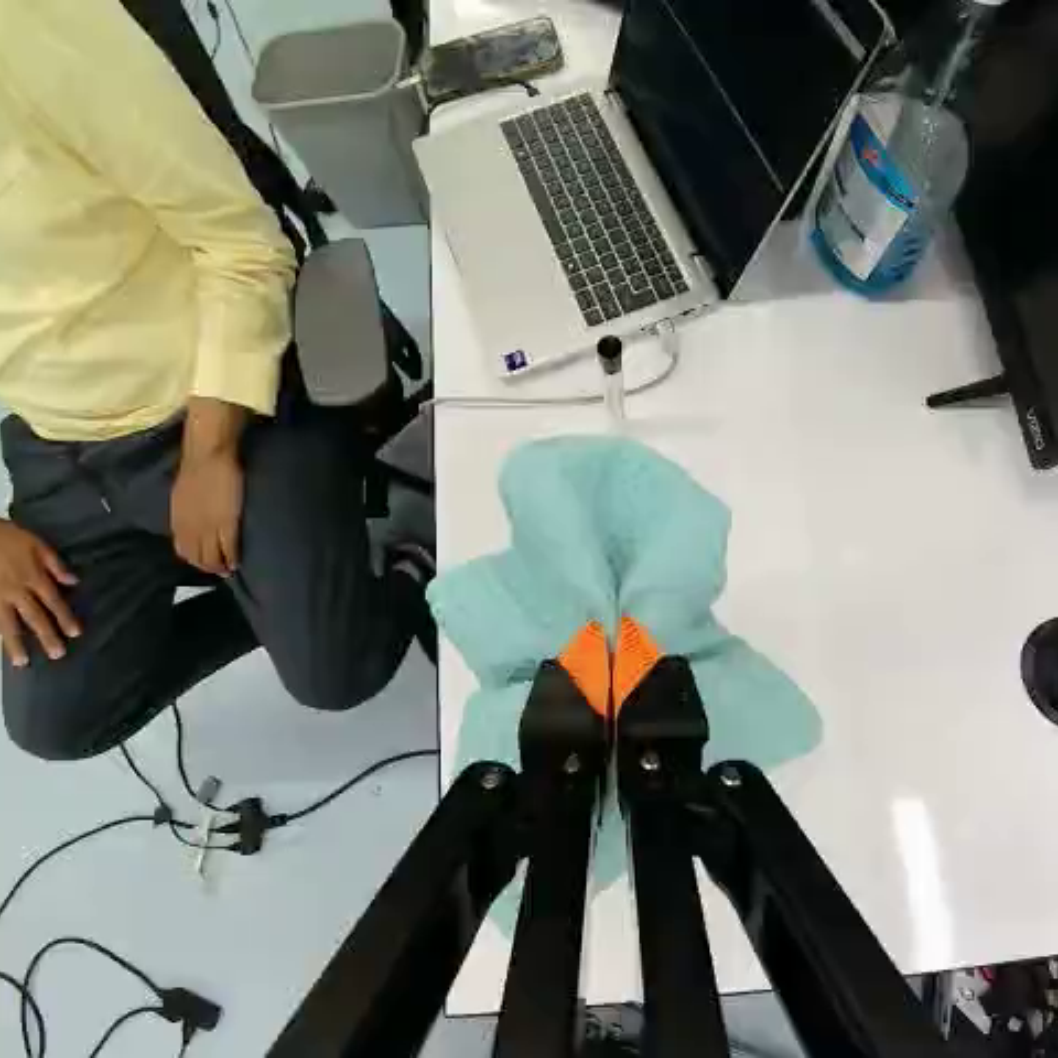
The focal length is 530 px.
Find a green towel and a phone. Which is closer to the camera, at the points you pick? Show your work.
Green towel: pixel (609, 519), depth ≈ 25.3 cm
Phone: pixel (494, 56), depth ≈ 58.3 cm
Depths: 25.3 < 58.3
Closer: green towel
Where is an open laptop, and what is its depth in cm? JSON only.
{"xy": [600, 219], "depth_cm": 51.9}
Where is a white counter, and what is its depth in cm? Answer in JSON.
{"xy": [893, 814], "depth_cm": 39.0}
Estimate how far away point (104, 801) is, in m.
1.179
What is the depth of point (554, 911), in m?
0.095
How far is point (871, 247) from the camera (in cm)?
44.8
